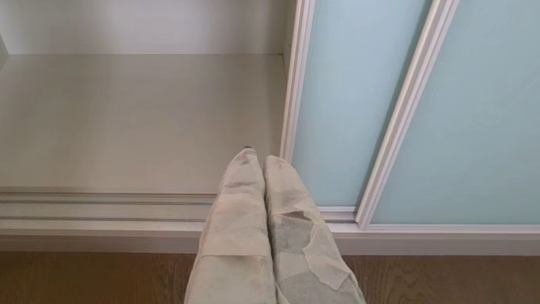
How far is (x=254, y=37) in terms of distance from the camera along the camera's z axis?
3.806ft

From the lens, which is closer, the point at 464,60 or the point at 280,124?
the point at 464,60

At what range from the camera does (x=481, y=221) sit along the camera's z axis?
84.5 cm

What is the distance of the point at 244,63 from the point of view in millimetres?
1128

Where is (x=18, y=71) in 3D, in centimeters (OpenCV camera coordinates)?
(-63.7, -20.7, 106.8)

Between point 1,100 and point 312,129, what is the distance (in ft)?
2.51

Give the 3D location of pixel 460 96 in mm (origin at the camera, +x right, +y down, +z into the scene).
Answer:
(250, -72, 627)

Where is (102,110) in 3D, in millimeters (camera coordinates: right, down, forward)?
(-388, -97, 993)

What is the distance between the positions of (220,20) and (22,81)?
513mm

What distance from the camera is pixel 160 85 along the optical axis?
1.06 m

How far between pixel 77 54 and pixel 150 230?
0.59m

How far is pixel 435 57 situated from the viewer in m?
0.57

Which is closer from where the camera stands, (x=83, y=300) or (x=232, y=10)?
(x=83, y=300)

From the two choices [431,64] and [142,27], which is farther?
[142,27]

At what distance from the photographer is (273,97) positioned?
1040mm

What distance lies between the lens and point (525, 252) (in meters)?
0.91

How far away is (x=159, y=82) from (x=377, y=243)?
2.039 feet

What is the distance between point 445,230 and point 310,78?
41.8 centimetres

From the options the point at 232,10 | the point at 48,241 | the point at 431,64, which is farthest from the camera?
the point at 232,10

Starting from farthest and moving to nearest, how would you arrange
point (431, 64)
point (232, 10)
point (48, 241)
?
point (232, 10), point (48, 241), point (431, 64)

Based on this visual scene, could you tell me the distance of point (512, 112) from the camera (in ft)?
2.15

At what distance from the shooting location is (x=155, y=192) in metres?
0.85

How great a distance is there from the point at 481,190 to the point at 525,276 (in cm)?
24.7
